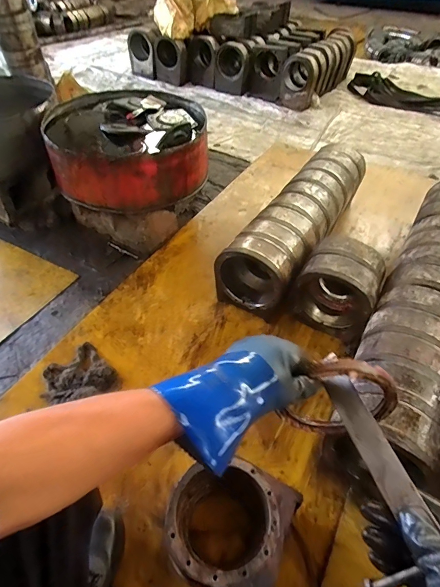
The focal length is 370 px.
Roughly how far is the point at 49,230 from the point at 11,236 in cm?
13.1

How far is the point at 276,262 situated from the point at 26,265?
33.62 inches

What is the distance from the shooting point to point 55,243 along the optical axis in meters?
1.377

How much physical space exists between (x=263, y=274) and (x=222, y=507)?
63.8 cm

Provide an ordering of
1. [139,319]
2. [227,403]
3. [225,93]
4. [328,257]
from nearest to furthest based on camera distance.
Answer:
1. [227,403]
2. [328,257]
3. [139,319]
4. [225,93]

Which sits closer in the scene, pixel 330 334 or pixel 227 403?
pixel 227 403

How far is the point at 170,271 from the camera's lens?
132.2cm

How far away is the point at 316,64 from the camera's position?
2.209m

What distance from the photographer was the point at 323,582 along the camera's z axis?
2.408ft

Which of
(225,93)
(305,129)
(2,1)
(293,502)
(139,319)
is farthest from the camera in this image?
(225,93)

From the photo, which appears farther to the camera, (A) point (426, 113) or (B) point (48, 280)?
(A) point (426, 113)

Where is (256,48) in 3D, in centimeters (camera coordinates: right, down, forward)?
(22.1, -149.9, 229.5)

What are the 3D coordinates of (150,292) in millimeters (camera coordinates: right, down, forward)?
(-230, -4, 1243)

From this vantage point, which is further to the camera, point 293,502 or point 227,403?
point 293,502

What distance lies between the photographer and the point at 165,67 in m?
2.437

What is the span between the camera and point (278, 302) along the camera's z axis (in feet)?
3.682

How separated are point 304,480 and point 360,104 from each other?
2.394 meters

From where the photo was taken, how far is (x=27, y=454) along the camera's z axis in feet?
0.962

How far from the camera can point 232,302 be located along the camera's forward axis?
120.6 cm

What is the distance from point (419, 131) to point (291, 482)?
209.2cm

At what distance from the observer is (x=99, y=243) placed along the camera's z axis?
139.9 cm

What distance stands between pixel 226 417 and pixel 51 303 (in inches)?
38.68

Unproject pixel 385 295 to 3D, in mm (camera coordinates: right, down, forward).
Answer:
(454, 5, 1027)
